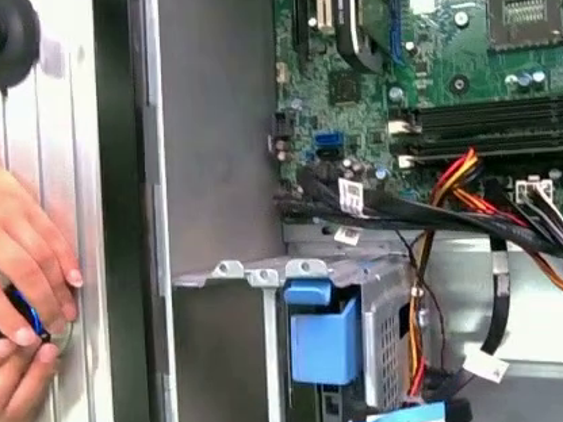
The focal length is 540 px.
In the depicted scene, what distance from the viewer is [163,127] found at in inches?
8.68

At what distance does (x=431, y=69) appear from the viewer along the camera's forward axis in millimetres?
319

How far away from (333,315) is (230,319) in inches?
4.57

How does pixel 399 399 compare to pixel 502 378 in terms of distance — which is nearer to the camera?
pixel 399 399

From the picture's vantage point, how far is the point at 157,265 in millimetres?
220

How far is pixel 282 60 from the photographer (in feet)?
1.178

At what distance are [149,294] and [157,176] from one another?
0.047 meters

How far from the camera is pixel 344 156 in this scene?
34.3cm

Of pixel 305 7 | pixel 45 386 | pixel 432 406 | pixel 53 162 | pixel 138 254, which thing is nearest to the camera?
pixel 432 406

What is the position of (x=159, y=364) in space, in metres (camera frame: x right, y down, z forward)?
(-0.049, 0.062, 0.220)

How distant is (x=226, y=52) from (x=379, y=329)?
18.1 cm

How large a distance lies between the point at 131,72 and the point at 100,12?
28 mm

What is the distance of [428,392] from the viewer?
30.5cm

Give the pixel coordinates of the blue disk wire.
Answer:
[394, 421]

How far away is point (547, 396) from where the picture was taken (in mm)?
307

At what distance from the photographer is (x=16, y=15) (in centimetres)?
47.5

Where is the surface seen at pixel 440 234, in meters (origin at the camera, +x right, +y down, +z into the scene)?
(0.099, 0.015, 0.328)

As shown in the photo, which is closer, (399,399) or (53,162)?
(399,399)
